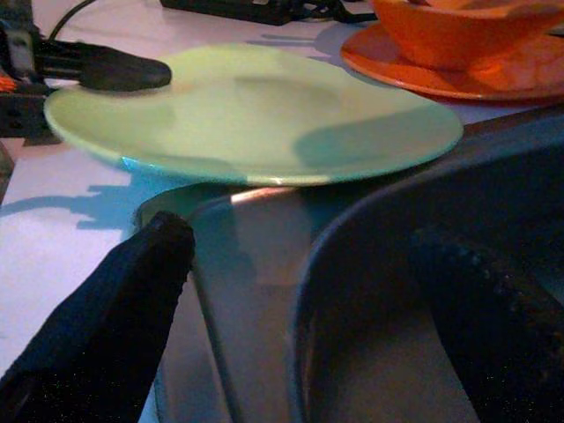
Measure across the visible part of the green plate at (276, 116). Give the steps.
Physical span: about 24.8 cm
Endpoints: (49, 96), (461, 133)
Span in pixels = sqrt((461 - 49)^2 + (133 - 96)^2) = 414 px
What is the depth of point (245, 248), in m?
0.155
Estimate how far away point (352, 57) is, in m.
0.325
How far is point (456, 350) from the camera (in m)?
0.079
